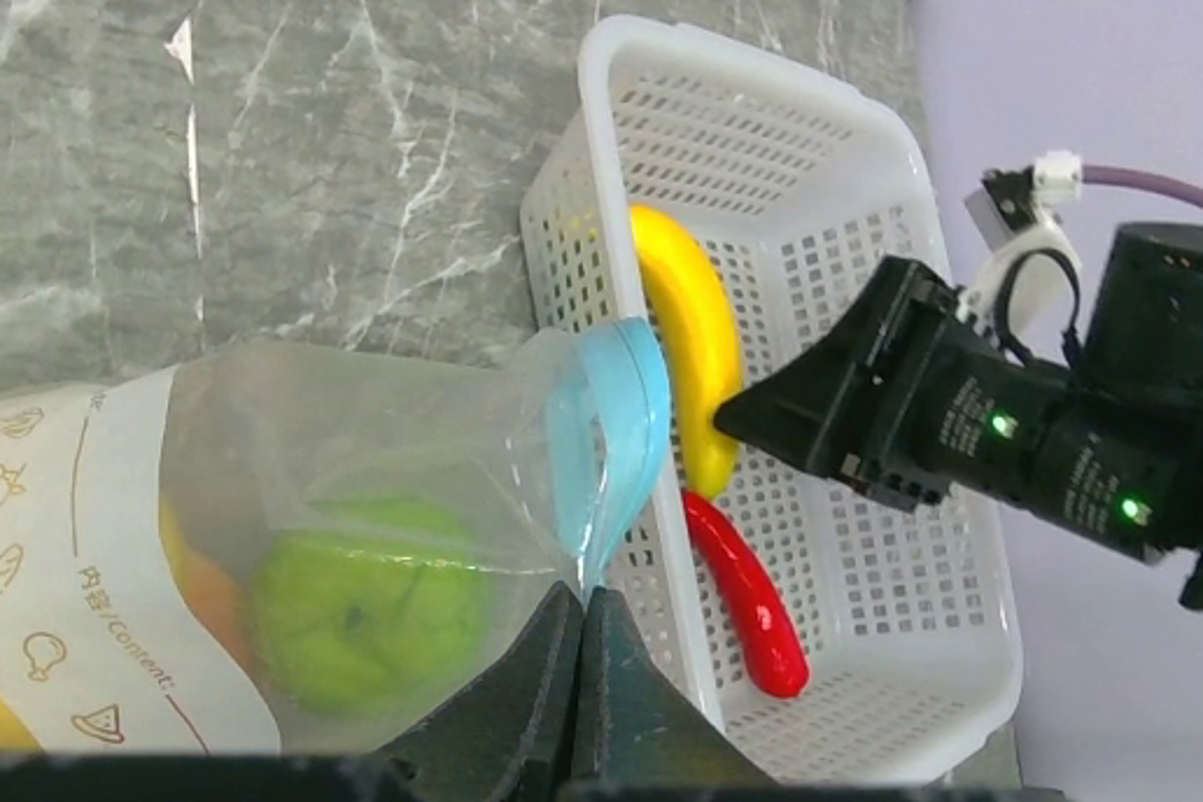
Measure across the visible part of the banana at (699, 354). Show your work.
Real size ≈ 14.0 cm
Endpoints: (670, 217), (727, 479)
Apparent size = √((727 − 670)² + (479 − 217)²) = 268 px
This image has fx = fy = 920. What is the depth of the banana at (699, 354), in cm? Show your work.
Distance = focal length × real size ÷ apparent size = 920 × 14.0 ÷ 268 = 48.1 cm
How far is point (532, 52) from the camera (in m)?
0.476
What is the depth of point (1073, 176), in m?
0.371
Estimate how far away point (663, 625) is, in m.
0.359
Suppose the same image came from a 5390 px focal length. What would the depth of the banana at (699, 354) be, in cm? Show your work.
Distance = focal length × real size ÷ apparent size = 5390 × 14.0 ÷ 268 = 281.6 cm
